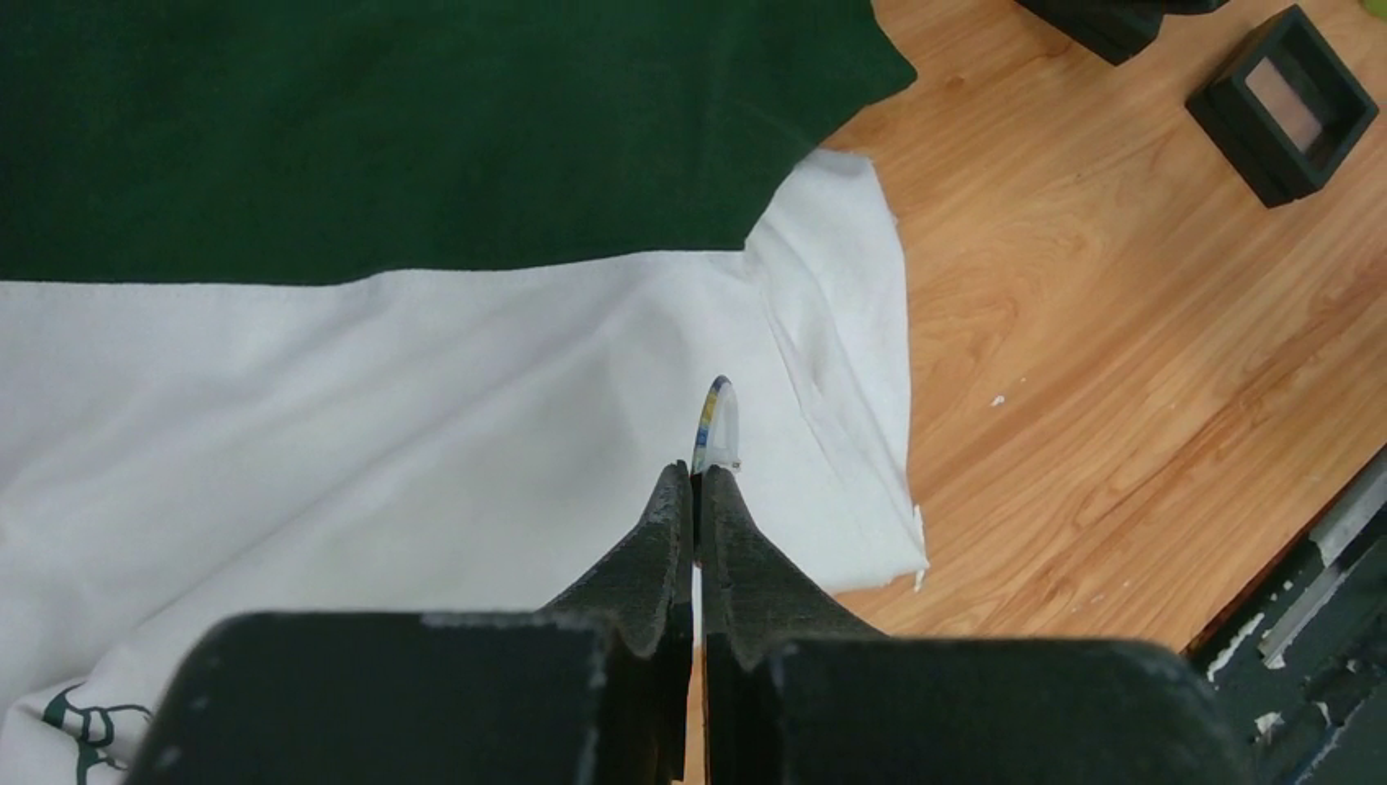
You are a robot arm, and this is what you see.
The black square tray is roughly 7 cm across.
